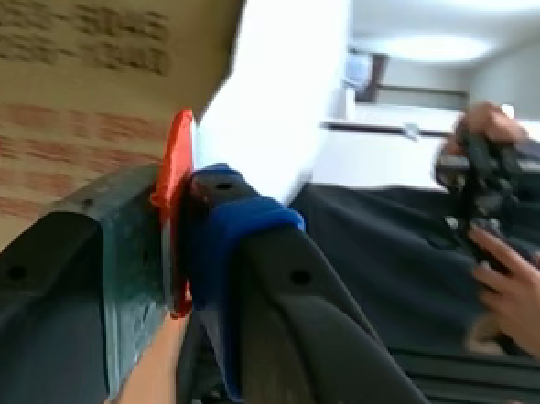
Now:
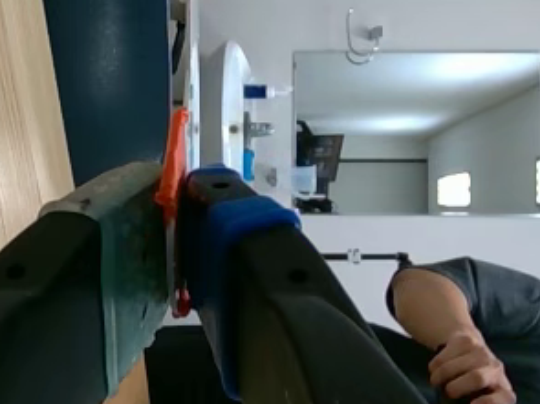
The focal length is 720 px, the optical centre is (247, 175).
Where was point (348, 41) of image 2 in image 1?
out of view
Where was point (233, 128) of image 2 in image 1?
hidden
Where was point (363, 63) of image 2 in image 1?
out of view
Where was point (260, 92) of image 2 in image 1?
out of view
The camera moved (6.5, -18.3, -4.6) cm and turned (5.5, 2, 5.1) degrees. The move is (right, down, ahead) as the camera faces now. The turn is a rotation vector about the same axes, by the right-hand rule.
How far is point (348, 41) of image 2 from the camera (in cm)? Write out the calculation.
Same point in image 1: out of view, so can't triangulate
Depth by eye ≈ 274.6 cm
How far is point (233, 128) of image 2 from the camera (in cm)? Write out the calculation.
Same point in image 1: hidden, so can't triangulate
Depth by eye ≈ 245.9 cm
